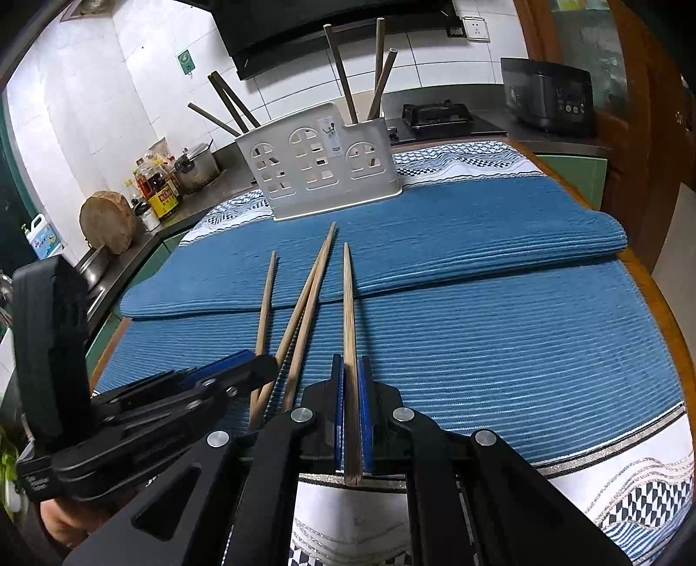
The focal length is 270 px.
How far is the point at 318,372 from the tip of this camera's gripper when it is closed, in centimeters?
6.8

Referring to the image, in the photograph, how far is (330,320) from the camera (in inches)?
8.77

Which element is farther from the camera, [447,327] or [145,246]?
[145,246]

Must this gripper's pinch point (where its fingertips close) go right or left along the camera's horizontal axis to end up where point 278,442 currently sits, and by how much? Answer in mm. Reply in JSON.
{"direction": "left", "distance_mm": 20}

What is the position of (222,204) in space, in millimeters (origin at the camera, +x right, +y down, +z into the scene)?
(-300, -220, 569)

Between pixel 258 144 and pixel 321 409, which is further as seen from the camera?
pixel 258 144

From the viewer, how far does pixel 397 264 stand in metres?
0.23

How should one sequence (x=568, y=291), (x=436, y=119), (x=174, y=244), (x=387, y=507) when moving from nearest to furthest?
1. (x=387, y=507)
2. (x=568, y=291)
3. (x=436, y=119)
4. (x=174, y=244)

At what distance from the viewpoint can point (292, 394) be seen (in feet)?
0.58

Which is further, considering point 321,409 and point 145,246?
point 145,246

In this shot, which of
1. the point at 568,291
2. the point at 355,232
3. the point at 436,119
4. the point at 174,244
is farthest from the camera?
the point at 174,244

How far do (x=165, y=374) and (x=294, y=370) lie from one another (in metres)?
0.10

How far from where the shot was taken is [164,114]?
89.2 cm

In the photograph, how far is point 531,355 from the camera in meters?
0.14

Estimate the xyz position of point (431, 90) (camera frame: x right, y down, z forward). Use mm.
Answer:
(336, -817, 792)

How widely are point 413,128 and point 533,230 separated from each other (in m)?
0.68

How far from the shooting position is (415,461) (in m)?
0.06

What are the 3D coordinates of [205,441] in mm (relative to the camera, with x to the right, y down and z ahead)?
(-41, 42, 61)

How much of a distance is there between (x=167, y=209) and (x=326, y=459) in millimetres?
1169

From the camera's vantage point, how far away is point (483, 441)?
0.200 feet

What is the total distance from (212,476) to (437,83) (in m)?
1.23

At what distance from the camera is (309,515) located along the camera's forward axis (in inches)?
4.62

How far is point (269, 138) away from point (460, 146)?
1.112 feet

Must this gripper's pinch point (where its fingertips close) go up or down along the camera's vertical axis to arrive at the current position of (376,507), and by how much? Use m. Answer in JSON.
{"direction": "down", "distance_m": 0.080}

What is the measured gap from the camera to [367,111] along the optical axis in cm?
29.2

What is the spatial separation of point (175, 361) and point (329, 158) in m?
0.30

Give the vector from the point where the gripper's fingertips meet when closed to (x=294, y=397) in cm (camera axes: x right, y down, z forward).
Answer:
(-3.8, 3.5, 4.9)
